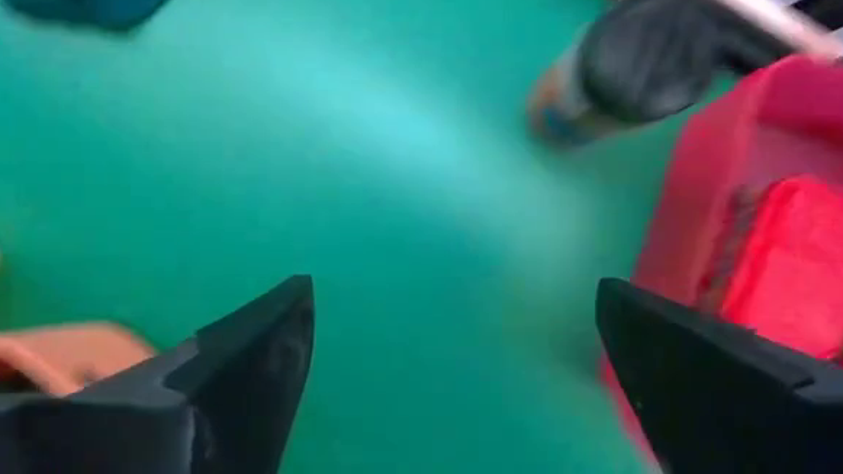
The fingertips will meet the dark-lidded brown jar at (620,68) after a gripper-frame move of 6.3 centimeters to the right, 4.6 centimeters up and 7.9 centimeters forward.
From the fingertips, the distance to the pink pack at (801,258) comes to 16.0 centimeters.
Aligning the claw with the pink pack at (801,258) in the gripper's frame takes 14.2 centimeters to the right and 2.4 centimeters down.
